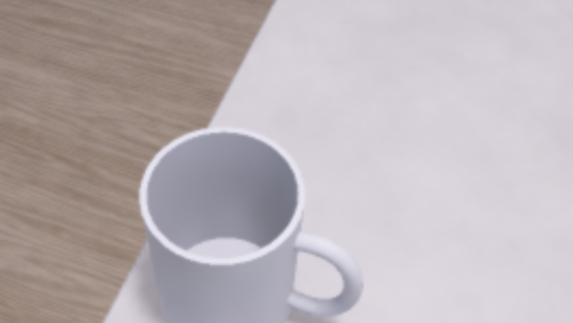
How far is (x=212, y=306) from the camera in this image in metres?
0.384

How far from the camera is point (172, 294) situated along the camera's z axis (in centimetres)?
39.3

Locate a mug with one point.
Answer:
(231, 217)

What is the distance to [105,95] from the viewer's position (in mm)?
1661

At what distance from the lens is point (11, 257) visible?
1412 mm

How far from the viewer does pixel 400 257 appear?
48.2 centimetres
